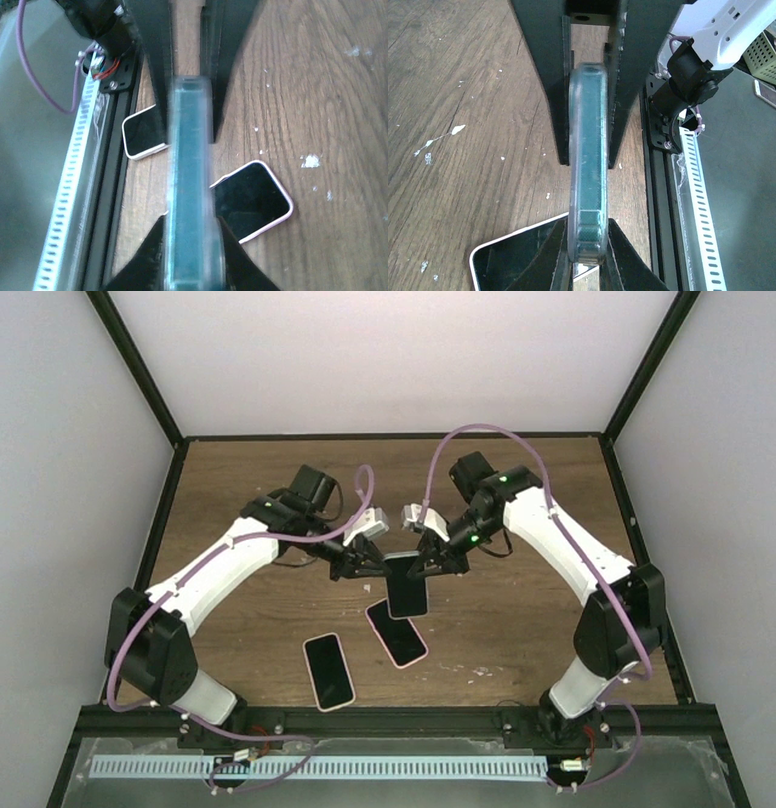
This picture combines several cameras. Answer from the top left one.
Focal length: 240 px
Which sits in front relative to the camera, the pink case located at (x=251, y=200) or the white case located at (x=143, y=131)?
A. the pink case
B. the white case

A

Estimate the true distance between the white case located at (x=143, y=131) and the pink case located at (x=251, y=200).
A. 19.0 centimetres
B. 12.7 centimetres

A

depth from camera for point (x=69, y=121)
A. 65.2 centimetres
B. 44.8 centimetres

B

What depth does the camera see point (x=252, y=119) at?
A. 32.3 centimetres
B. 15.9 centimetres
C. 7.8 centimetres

A

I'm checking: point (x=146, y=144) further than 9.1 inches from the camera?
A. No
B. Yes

B

